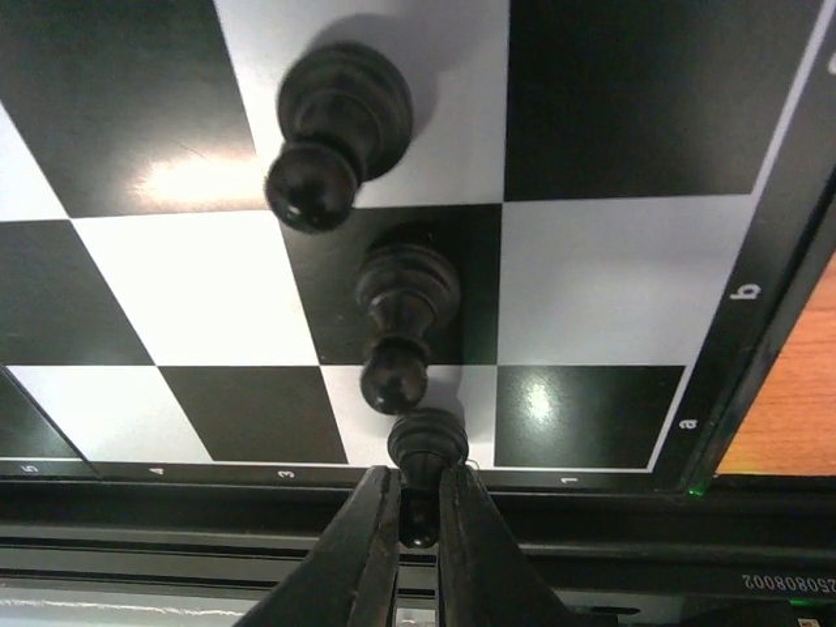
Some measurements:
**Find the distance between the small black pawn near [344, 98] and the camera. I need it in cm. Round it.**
From the viewpoint of this photo, the small black pawn near [344, 98] is 5 cm away.

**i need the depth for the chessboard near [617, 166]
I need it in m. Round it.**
In this image, the depth of the chessboard near [617, 166] is roughly 0.06 m.

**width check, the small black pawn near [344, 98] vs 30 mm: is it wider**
no

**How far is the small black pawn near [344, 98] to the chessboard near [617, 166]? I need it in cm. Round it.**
Straight-line distance, the small black pawn near [344, 98] to the chessboard near [617, 166]: 3 cm.

